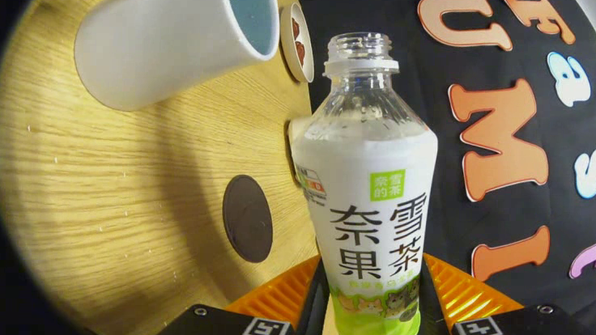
Estimate how far the dark round coaster at pixel 248,218 lies from the bottle at pixel 368,185 in the physical scene. Measure in millimeters. No need to be exact. Roughly 179 mm.
Where along the depth axis is the surface at 408,324, counting from the camera in millimeters? No need to be exact. Roughly 116 mm.
Please identify which of the bottle at pixel 368,185 and the dark round coaster at pixel 248,218 is nearest the camera. The bottle.
Say which is more distant from the camera: the surface at 149,149 or the surface at 211,308. The surface at 149,149.
What's the as-the-crow-flies distance from the surface at 581,79 to the surface at 211,308 in millimeters? No need to be exact. Roughly 1171 mm.
Could you estimate how far the surface at 581,79 is from the camera in millimeters? No need to be exact. Roughly 481 mm.
How far is the surface at 279,224 from me, looking through this camera in millimeters? No need to be exact. Roughly 304 mm.
How far does the surface at 385,244 lie from the point of view of this shot in millimeters? No need to be exact. Roughly 94 mm.
